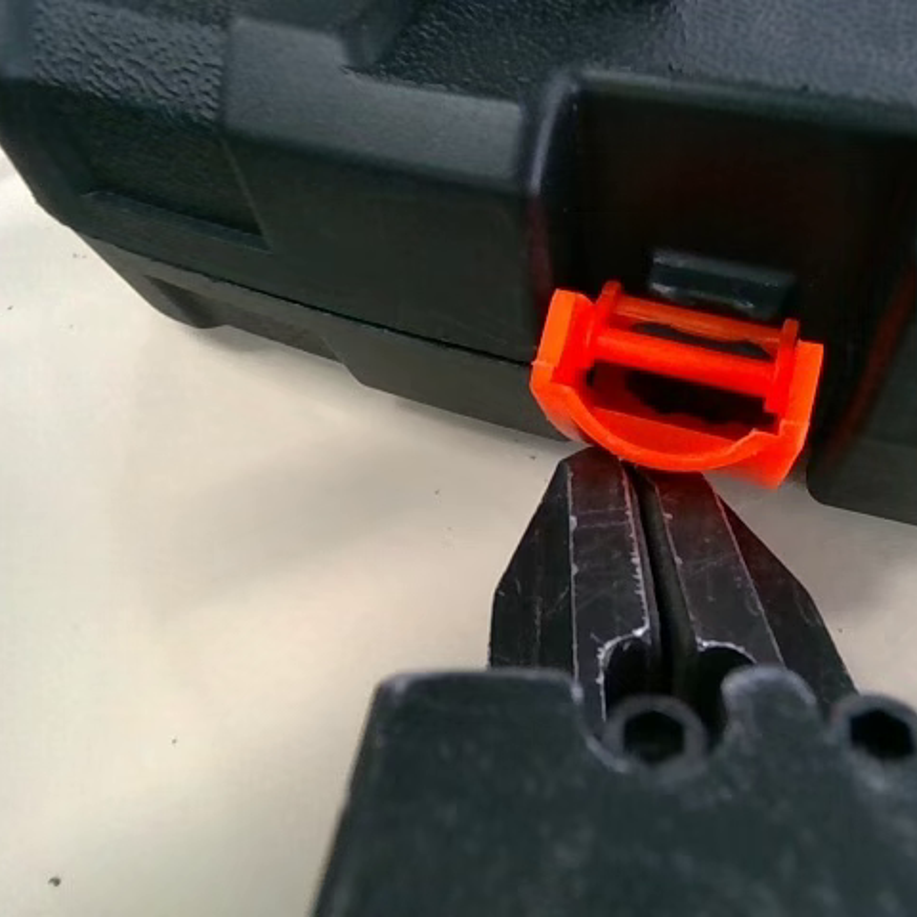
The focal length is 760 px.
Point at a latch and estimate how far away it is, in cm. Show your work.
Pixel: (677, 379)
Endpoints: (537, 355), (812, 413)
Apparent size = sqrt((812 - 537)**2 + (413 - 355)**2) = 281 px
Physical size ~ 2.7 cm
Distance = focal length * physical size / apparent size = 760 * 2.7 / 281 = 7.3 cm
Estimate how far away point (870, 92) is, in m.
0.065
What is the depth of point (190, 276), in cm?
11.0
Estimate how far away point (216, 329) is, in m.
0.141
